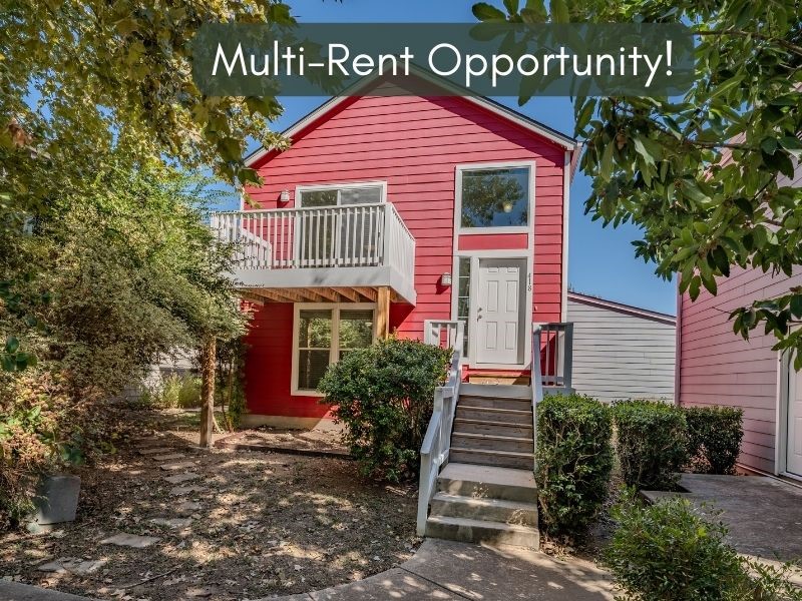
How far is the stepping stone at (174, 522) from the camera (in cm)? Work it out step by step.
Endpoints: (150, 522), (191, 522)
Actual span: about 37.7 cm
Span in pixels = 191 - 150 = 41 px
Focal length: about 490 px
Distance from the camera = focal length * actual span / span in pixels = 490 * 37.7 / 41 = 450.6 cm
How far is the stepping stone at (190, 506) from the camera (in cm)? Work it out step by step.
Endpoints: (176, 510), (201, 504)
Actual span: about 25.3 cm
Span in pixels = sqrt((201 - 176)^2 + (510 - 504)^2) = 26 px
Distance from the camera = focal length * actual span / span in pixels = 490 * 25.3 / 26 = 476.8 cm
